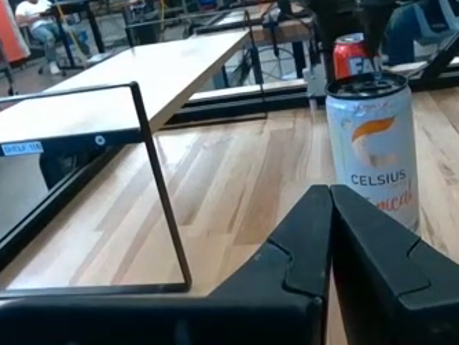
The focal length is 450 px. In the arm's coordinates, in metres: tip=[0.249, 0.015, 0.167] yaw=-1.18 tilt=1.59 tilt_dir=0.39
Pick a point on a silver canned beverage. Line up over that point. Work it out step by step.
Silver canned beverage: at (368, 110)
Spot straight below the gripper: below the picture
Offset right in the picture ≈ 0.032 m
Offset up in the picture ≈ 0.172 m
Picture right, in the arm's axes = (cos(yaw), sin(yaw)) = (cos(-1.18), sin(-1.18)) = (0.381, -0.925)
Picture up, in the arm's axes = (-sin(yaw), cos(yaw)) = (0.925, 0.381)
Move = offset right × picture right + offset up × picture up = 0.032 × (0.381, -0.925) + 0.172 × (0.925, 0.381) = (0.171, 0.036) m
Goal = tip + move = (0.249, 0.015) + (0.171, 0.036) = (0.420, 0.051) m
Length of the move = √(0.171² + 0.036²) = 0.175 m
Already lined up (within 0.02 m)? 0.175 ≥ 0.02, so no
